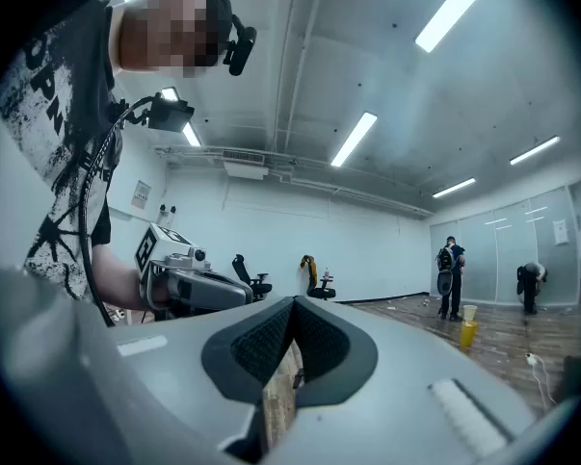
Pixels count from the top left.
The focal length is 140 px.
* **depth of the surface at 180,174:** 3.34 meters
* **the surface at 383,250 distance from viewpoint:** 3.76 meters
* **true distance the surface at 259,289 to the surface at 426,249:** 5.56 meters
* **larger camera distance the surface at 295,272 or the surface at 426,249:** the surface at 426,249
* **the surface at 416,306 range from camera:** 2.70 meters
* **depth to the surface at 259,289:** 2.77 meters
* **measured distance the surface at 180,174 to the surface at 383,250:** 6.16 meters
